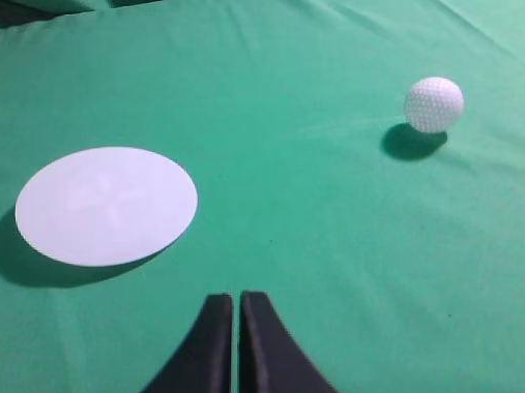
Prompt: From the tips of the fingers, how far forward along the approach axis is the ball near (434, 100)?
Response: For the fingertips to be even with the ball near (434, 100), the arm must advance 10.2 inches.

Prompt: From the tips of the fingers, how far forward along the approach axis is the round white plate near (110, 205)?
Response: For the fingertips to be even with the round white plate near (110, 205), the arm must advance 8.6 inches.

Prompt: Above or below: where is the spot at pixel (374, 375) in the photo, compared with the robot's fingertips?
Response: The spot at pixel (374, 375) appears below the robot's fingertips in the photo.

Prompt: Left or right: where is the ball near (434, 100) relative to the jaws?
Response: To center on the ball near (434, 100), the arm must translate right.

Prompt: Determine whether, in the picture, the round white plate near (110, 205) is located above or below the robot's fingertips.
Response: In the picture, the round white plate near (110, 205) is above the robot's fingertips.

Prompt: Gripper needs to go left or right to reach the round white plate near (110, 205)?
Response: For alignment with the round white plate near (110, 205), the direction of travel is left.

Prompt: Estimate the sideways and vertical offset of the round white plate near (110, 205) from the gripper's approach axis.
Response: The sideways and vertical offset from the gripper's axis to the round white plate near (110, 205) is 3.3 inches to the left and 2.2 inches down.

